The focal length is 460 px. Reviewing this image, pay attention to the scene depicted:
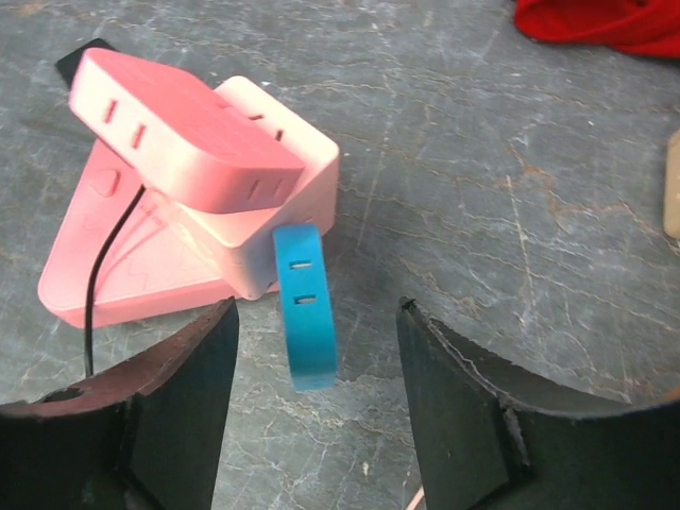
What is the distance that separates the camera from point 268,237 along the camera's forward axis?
171mm

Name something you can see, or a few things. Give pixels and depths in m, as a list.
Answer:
- adapter [304,308]: 0.151 m

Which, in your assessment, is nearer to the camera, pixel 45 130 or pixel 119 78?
pixel 119 78

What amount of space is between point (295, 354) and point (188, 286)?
3.34 inches

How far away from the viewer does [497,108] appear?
0.883 ft

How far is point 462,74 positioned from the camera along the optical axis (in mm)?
277

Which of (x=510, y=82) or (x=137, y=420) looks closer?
(x=137, y=420)

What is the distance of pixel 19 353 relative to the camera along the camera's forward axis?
250 mm

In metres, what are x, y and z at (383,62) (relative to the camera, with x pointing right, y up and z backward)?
(0.026, 0.119, -0.284)

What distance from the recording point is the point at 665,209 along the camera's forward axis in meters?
0.238

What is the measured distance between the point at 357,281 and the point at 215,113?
127 mm

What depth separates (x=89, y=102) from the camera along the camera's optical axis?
126mm

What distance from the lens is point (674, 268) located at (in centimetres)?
23.7

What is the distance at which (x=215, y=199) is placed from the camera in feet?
0.404

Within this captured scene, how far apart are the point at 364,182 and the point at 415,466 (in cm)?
15.1

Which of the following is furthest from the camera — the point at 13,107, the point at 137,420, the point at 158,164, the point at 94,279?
the point at 13,107

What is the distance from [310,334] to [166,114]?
79 millimetres

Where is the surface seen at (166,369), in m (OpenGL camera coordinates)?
(-0.033, -0.022, -0.086)
